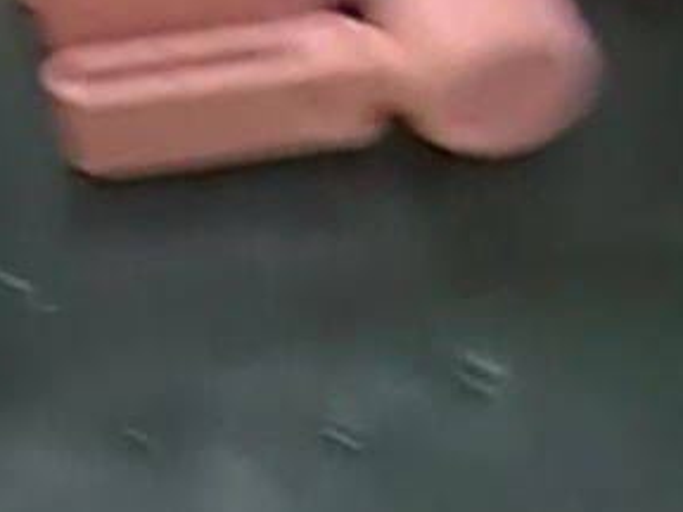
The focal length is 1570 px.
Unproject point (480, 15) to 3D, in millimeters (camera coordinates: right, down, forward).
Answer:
(43, -76, 509)

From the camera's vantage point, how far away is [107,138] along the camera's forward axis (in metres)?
0.507

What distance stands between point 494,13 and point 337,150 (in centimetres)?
6.5

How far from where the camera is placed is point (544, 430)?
0.499 m

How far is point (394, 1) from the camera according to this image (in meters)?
0.509

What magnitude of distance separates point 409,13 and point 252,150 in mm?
66

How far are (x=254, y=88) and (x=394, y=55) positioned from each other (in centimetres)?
4.9

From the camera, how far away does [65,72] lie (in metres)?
0.503

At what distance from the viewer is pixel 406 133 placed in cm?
51.5

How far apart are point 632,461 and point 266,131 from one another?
0.499 ft

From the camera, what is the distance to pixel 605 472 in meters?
0.494

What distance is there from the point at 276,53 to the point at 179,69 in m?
0.031

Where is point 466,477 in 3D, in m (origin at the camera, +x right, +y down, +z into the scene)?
(0.038, 0.068, 0.495)

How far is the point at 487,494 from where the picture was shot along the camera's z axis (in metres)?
0.492

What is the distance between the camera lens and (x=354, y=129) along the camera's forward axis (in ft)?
1.690

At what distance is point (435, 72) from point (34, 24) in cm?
13.8

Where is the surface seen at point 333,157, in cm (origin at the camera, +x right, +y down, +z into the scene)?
(-0.3, -3.2, 52.1)

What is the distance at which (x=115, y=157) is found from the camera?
0.514 meters
